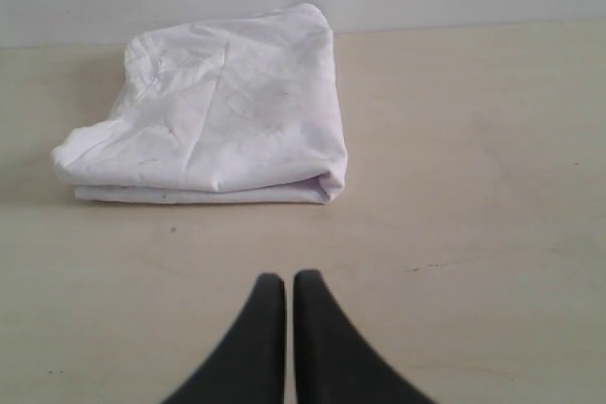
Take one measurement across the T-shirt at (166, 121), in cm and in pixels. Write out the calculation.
Physical span ≈ 23.0 cm
Endpoints: (69, 133), (338, 101)
Span in pixels = √((338 - 69)² + (133 - 101)²) = 271 px
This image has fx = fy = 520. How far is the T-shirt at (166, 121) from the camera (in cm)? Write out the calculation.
Distance from the camera = focal length × physical span / span in pixels = 520 × 23.0 / 271 = 44.1 cm
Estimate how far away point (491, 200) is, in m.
0.386
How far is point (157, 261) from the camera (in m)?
0.369
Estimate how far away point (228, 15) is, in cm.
64.5
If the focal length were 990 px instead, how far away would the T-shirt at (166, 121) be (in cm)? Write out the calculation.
Distance from the camera = focal length × physical span / span in pixels = 990 × 23.0 / 271 = 84.0 cm
